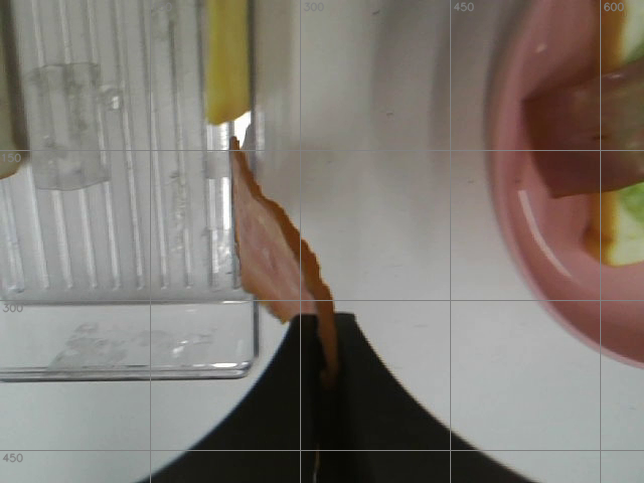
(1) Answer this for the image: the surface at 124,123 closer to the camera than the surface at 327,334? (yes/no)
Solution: No.
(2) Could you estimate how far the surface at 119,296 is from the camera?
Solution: Maybe 0.233 m.
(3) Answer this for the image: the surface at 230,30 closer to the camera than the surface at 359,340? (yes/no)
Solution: No.
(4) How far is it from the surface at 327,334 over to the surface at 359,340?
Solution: 0.007 m
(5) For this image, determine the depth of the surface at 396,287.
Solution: Approximately 0.235 m.
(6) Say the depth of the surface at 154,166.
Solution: Roughly 0.217 m.
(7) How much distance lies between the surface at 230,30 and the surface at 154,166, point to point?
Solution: ~0.066 m
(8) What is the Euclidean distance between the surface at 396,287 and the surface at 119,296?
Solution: The distance is about 0.130 m.
